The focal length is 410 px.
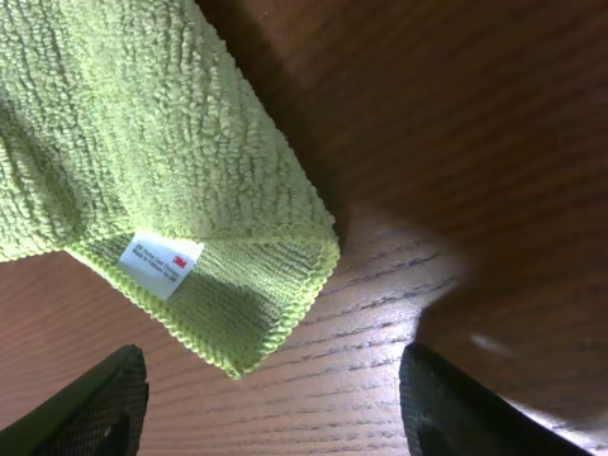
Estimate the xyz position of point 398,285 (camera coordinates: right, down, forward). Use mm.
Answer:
(21, 13, 97)

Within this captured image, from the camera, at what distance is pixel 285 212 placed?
0.090 metres

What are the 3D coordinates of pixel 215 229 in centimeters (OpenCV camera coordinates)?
(-2.0, 0.0, 9.3)

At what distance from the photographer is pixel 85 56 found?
0.300ft

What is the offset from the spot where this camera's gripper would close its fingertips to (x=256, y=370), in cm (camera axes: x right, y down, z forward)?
(-0.6, 0.9, 3.0)

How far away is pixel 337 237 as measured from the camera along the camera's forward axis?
0.327 ft

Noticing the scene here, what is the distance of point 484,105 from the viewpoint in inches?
3.14

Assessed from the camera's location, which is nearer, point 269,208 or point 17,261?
point 269,208

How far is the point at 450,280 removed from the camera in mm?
91

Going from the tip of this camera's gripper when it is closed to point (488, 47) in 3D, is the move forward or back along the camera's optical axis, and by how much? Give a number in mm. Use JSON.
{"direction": "back", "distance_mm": 18}

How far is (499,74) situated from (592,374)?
0.197 feet

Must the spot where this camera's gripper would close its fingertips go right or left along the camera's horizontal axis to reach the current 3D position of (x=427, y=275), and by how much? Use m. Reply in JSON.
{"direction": "right", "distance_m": 0.036}

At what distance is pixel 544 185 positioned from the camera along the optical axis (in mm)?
79

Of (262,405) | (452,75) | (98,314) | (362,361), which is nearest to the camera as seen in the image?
(452,75)

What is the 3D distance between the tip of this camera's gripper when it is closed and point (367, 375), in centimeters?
2.8

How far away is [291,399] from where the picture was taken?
121mm

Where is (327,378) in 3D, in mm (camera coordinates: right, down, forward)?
(6, 41, 113)

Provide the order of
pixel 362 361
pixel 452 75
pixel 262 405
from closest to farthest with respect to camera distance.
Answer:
pixel 452 75, pixel 362 361, pixel 262 405

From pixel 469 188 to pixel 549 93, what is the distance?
0.068 ft

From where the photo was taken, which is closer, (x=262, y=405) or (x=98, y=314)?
(x=262, y=405)

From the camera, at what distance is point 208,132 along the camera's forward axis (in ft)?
0.291

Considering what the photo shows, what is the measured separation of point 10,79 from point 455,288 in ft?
0.377

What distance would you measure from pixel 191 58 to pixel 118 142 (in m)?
0.029

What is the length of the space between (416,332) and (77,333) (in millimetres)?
140

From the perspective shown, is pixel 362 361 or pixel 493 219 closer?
pixel 493 219

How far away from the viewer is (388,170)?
3.56 inches
